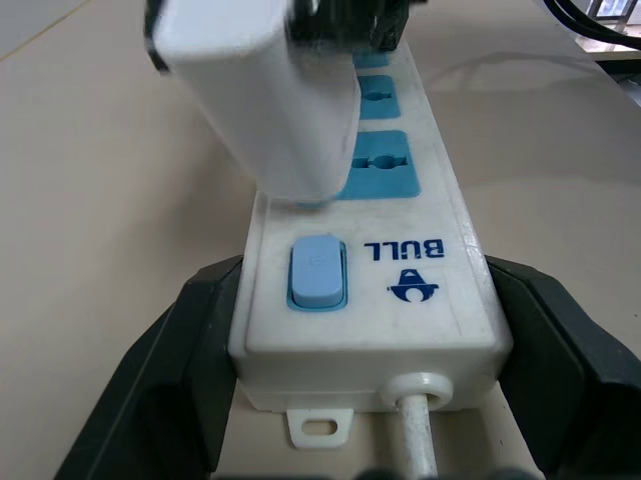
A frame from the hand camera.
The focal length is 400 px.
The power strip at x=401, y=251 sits 9 cm from the camera.
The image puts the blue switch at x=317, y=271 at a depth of 8 cm.
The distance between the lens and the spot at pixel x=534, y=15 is 26 cm.
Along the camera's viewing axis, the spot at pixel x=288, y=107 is 6 cm out.
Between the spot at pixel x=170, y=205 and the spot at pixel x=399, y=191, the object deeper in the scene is the spot at pixel x=170, y=205.
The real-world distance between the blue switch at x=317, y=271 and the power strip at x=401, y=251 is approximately 2 cm.
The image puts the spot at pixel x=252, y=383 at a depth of 8 cm.
